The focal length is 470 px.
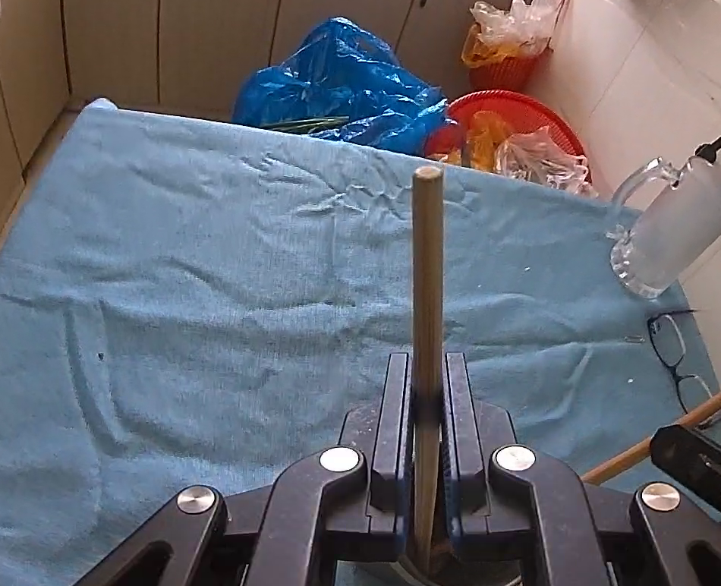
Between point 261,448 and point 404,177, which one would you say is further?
point 404,177

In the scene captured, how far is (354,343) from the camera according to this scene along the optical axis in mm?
346

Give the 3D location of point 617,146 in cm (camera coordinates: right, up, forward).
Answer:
(49.0, 27.8, 76.7)

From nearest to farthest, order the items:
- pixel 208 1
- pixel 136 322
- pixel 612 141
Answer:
1. pixel 136 322
2. pixel 612 141
3. pixel 208 1

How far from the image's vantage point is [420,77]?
1.311 metres

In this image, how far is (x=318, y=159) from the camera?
1.456ft

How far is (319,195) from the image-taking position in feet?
1.373

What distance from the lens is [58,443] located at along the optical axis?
0.248m

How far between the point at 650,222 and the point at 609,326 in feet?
0.394

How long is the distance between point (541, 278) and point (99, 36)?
4.791ft

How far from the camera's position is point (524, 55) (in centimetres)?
98.8

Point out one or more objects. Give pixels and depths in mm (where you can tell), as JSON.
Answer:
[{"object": "wooden chopstick", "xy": [426, 263]}, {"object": "blue towel", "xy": [165, 288], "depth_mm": 331}]

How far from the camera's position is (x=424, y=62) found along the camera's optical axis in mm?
1269

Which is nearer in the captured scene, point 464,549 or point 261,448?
point 464,549

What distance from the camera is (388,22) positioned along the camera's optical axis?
1.162m

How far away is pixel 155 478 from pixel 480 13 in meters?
1.147

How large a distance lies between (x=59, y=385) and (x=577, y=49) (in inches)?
44.37

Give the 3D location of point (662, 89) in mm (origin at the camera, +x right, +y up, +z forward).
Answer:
(522, 350, 633)
